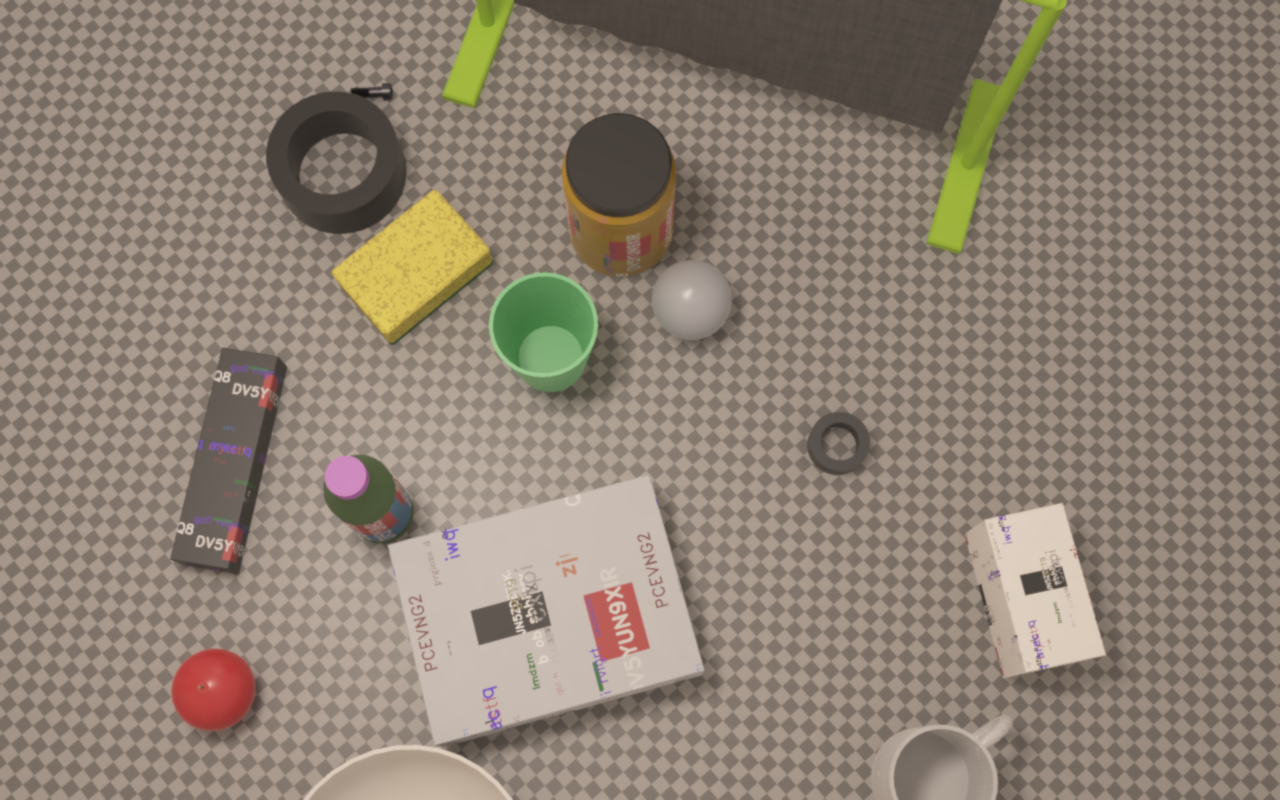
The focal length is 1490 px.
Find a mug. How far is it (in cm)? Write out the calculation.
Pixel: (939, 763)
Opposite edges: (875, 757), (991, 757)
Size in pixels = 991 - 875 = 116 px
Physical size: about 8.8 cm
Distance = focal length * physical size / size in pixels = 1490 * 8.8 / 116 = 113.0 cm
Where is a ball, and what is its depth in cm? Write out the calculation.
Pixel: (691, 299)
Opposite edges: (652, 300), (731, 300)
Size in pixels = 731 - 652 = 79 px
Physical size: about 6.5 cm
Distance = focal length * physical size / size in pixels = 1490 * 6.5 / 79 = 122.6 cm
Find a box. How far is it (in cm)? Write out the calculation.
Pixel: (544, 611)
Opposite edges: (412, 646), (676, 573)
Size in pixels = sqrt((676 - 412)^2 + (646 - 573)^2) = 274 px
Physical size: about 21.2 cm
Distance = focal length * physical size / size in pixels = 1490 * 21.2 / 274 = 115.3 cm
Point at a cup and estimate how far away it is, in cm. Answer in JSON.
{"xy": [544, 329], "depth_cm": 126.7}
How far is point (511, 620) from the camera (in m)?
1.15
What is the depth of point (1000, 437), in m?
1.25
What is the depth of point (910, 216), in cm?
129.6
